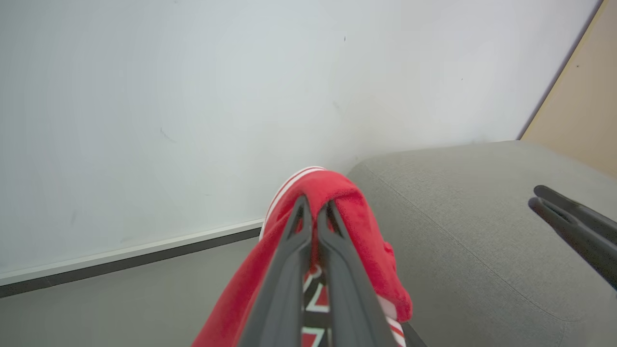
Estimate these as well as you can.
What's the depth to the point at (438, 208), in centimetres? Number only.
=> 48.9
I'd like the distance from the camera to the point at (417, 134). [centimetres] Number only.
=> 90.9
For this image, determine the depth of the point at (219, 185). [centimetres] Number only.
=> 62.7
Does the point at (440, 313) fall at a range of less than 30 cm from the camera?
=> no
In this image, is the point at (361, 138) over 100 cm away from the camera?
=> no
